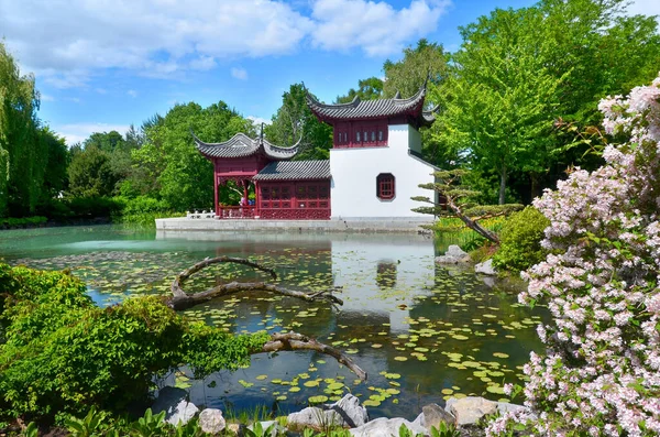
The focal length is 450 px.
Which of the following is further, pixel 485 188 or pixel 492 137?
pixel 485 188

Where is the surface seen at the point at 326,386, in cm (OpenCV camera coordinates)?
(-3, 152, 406)

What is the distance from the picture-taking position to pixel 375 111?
23812mm

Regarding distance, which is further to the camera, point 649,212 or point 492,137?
point 492,137

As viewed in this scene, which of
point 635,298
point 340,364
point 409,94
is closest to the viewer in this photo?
point 635,298

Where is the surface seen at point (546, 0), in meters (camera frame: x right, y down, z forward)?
(11.70, -11.78, 24.30)

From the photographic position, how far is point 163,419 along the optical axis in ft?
9.36

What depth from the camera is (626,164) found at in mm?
2398

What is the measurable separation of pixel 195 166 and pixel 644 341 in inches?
1263

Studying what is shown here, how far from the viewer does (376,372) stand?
14.3ft

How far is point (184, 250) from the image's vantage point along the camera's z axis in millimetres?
15469

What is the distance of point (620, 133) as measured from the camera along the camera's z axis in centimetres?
250

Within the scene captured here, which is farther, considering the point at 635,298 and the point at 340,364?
the point at 340,364

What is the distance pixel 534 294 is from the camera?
244cm

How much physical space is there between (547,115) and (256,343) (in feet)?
67.8

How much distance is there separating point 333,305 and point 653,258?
471 centimetres

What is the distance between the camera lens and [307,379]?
4.25 metres

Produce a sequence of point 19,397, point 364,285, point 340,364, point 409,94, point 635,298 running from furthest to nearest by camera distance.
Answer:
point 409,94 → point 364,285 → point 340,364 → point 19,397 → point 635,298

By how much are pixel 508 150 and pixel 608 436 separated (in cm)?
1931

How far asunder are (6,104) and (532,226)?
28.2 m

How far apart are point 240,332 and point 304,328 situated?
81cm

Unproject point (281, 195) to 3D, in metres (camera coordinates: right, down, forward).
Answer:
(-2.82, -1.33, 25.86)

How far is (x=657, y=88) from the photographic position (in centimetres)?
200
